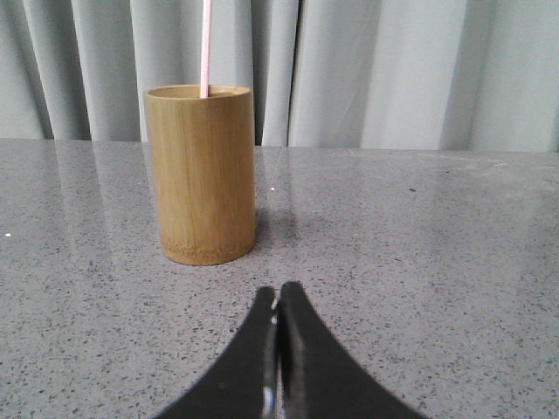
Check which of the spot at pixel (473, 256) and the spot at pixel (548, 321) is farther from the camera.
the spot at pixel (473, 256)

Work out how far the spot at pixel (361, 327) is from the camera's viewpoint.
266 mm

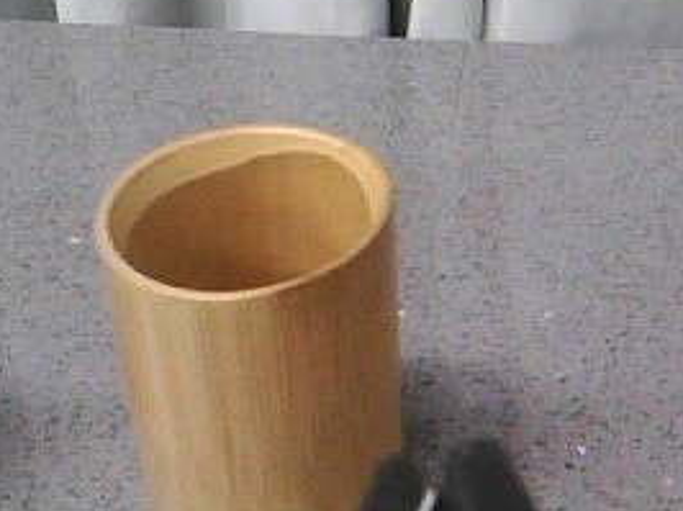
Check which of the spot at pixel (183, 389) and the spot at pixel (432, 119) is farther from the camera.
the spot at pixel (432, 119)

Work out how far the spot at pixel (186, 265) is from the camera's viewpoint.
382 mm

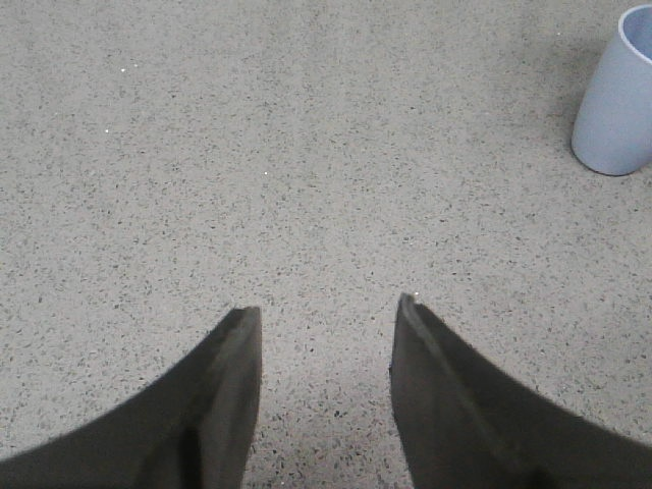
Check which of the spot at pixel (559, 333) and the spot at pixel (403, 141) is farther from the camera.
the spot at pixel (403, 141)

Work out how far the spot at pixel (274, 433) is from the camera's viewpoint.
277 mm

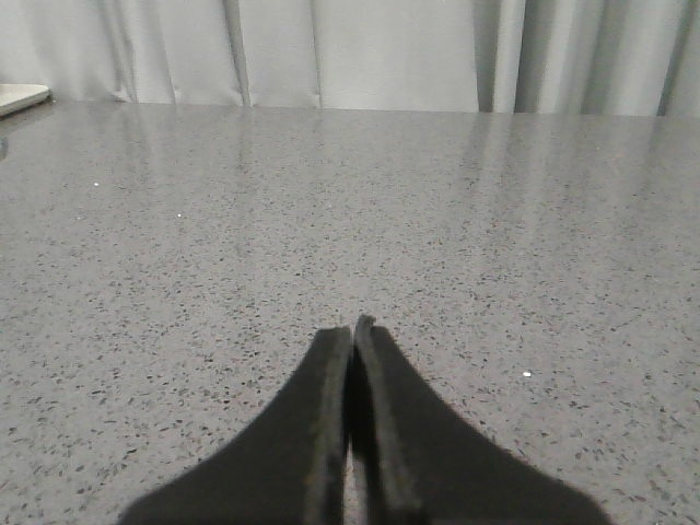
Check which of the spot at pixel (481, 32) and the spot at pixel (196, 378) is farther from the camera.
the spot at pixel (481, 32)

Work out how far the spot at pixel (578, 347) is from the camera's viewpoint.
244 mm

